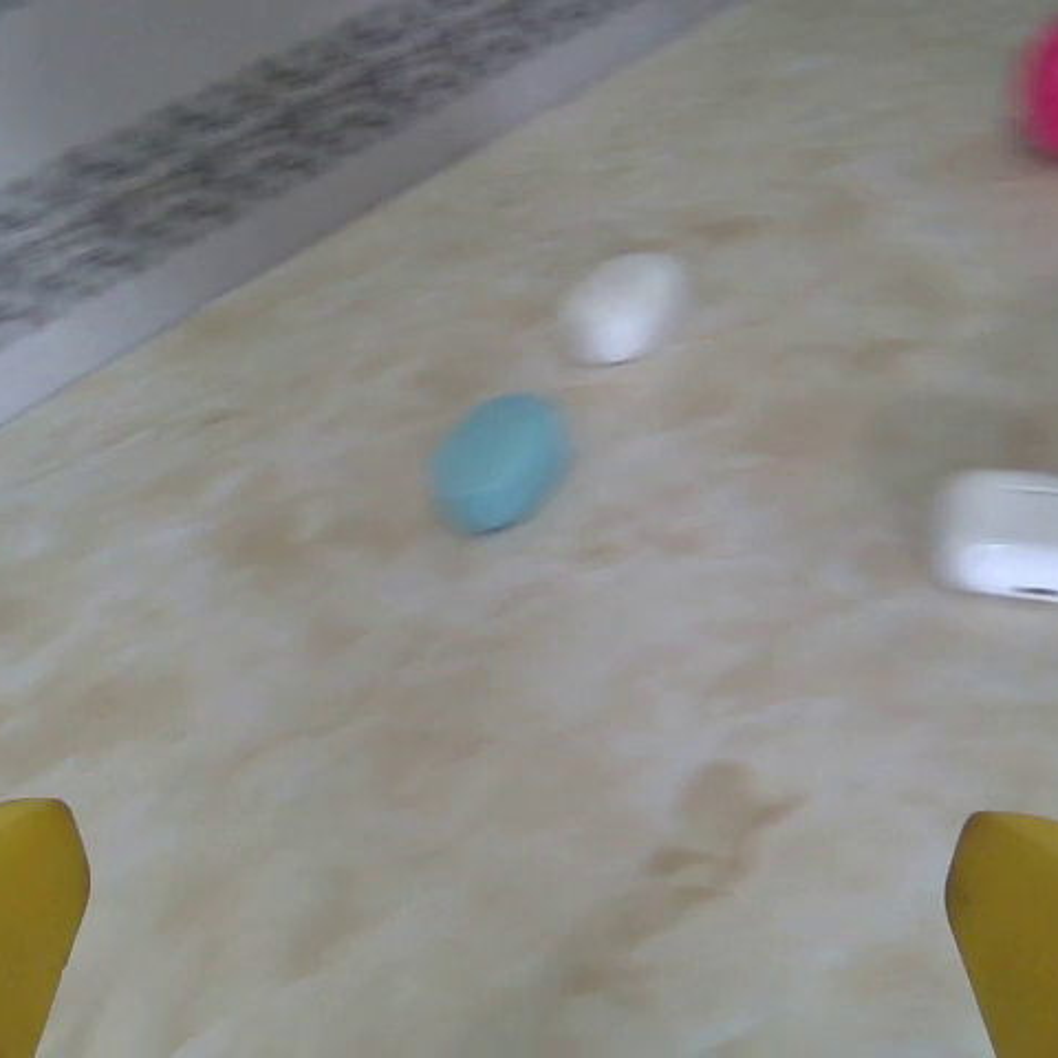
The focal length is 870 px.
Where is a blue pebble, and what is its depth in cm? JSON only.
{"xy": [499, 459], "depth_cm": 32.2}
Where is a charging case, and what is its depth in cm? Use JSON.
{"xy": [1052, 534], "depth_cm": 25.0}
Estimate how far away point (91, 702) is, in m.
0.32
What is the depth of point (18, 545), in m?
0.39
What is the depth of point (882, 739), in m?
0.24
